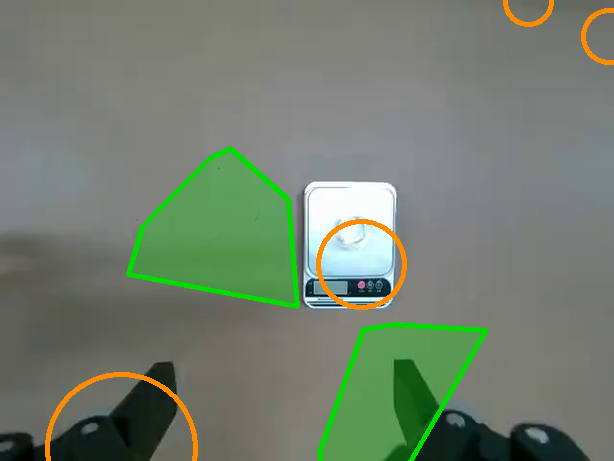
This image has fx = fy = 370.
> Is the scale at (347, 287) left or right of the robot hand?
Right
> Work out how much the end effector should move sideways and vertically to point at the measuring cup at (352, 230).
0.076 m to the right, 0.007 m up
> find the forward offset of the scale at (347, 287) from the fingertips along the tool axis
Approx. 0.436 m
